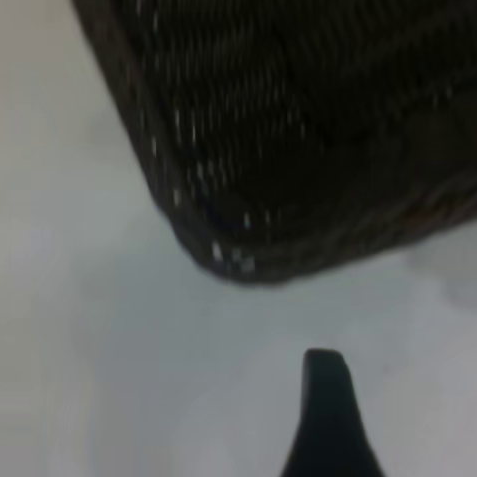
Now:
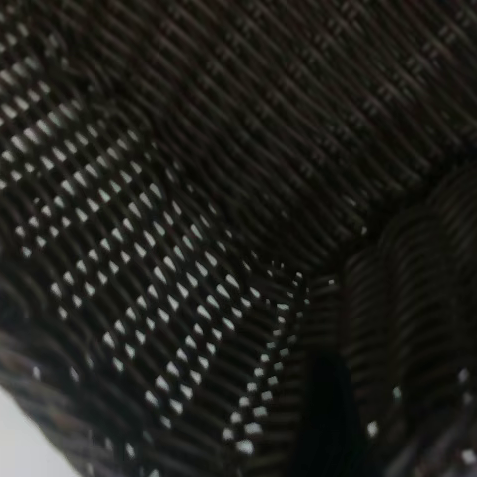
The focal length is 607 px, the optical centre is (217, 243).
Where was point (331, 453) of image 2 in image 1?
on the gripper
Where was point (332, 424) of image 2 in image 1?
on the gripper
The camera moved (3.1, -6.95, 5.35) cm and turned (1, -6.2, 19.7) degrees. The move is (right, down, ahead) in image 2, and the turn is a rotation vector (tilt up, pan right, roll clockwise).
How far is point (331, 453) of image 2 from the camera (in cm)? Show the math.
In image 1: it moves with the camera, so can't triangulate
Depth ≈ 8.9 cm
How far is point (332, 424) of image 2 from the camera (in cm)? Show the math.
In image 1: it moves with the camera, so can't triangulate
Depth ≈ 9.7 cm
